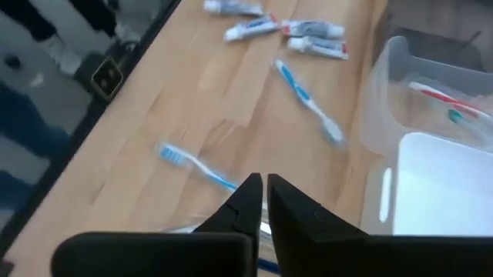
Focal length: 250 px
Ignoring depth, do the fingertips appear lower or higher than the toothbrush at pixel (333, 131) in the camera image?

The fingertips are lower in the camera image.

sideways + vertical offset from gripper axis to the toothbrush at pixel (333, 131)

Move the gripper 4.0 in to the right and 1.9 in down.

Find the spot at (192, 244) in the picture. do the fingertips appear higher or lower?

In the picture, the fingertips appear higher than the spot at (192, 244).

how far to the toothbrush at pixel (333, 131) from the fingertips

Something like 9.3 in.

